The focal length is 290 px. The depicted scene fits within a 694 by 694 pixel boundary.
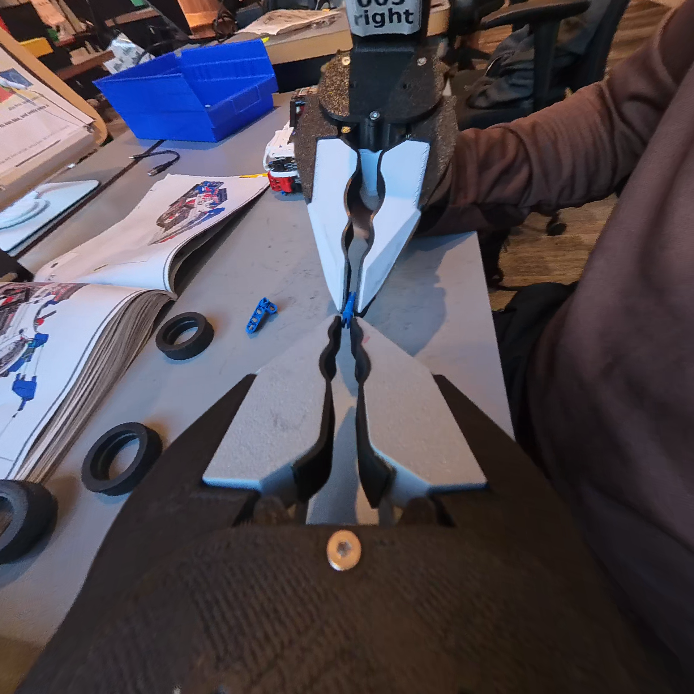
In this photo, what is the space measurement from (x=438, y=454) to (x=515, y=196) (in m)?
0.320

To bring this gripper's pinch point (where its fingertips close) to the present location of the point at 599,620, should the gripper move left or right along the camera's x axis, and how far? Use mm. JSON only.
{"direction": "right", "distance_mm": 40}

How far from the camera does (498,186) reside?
286mm

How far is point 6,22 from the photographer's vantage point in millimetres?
2628

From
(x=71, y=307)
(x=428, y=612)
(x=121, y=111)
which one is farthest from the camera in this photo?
(x=121, y=111)

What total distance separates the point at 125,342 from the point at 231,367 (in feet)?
0.315

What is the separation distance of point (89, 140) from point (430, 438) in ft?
2.221

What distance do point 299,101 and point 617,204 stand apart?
39.5cm

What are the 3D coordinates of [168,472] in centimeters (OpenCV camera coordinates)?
(-4.0, 2.8, 6.6)

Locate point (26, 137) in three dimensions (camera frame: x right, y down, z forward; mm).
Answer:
(-439, -287, 399)

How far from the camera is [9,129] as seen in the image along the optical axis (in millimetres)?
390

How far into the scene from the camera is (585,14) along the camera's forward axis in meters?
0.774

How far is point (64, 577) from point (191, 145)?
683 mm

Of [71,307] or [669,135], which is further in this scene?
[71,307]

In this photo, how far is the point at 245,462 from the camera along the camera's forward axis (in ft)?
0.224

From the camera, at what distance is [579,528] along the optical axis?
0.616 ft

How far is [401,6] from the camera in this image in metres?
0.150

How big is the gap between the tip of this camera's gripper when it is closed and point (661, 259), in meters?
0.181

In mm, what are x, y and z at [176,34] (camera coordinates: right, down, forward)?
(-449, -826, 769)

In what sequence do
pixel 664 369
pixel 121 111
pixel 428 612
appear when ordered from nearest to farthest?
1. pixel 428 612
2. pixel 664 369
3. pixel 121 111

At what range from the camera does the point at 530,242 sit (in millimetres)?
1244

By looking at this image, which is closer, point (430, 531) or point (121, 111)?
point (430, 531)

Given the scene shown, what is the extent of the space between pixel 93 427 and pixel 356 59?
0.987 ft

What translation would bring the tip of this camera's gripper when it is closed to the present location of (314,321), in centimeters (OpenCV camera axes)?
(-2.7, -0.6, 9.0)

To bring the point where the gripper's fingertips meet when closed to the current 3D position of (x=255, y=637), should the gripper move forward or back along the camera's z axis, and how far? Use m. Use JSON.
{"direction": "back", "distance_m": 0.111}

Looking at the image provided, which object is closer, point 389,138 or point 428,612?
point 428,612

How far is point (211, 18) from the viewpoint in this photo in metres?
2.965
